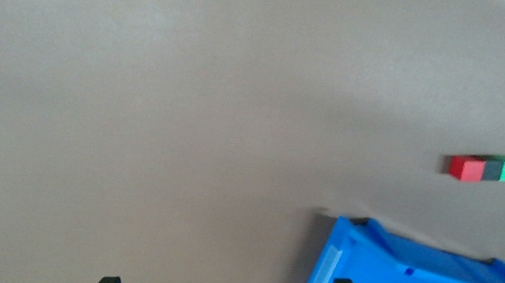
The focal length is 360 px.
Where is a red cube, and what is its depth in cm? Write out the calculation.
Location: (467, 169)
Edge pixels: (467, 156), (467, 181)
Size in pixels = 181 - 156 = 25 px
Actual size: about 4.0 cm
Distance = focal length * actual size / size in pixels = 360 * 4.0 / 25 = 57.6 cm
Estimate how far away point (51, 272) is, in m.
0.630
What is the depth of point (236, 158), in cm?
57.8
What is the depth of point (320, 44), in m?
0.529
